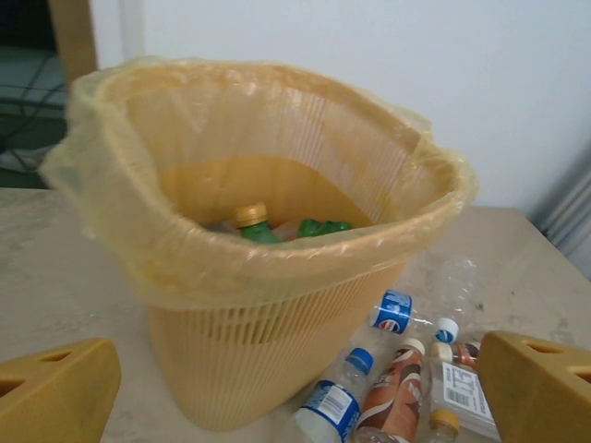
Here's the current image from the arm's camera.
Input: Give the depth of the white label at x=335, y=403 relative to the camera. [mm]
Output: about 371 millimetres
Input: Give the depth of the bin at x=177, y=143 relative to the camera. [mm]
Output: about 358 millimetres
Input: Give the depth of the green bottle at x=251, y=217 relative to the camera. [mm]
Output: about 342 millimetres
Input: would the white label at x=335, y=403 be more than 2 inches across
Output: no
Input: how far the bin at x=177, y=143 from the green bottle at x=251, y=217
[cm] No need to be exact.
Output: about 11 centimetres
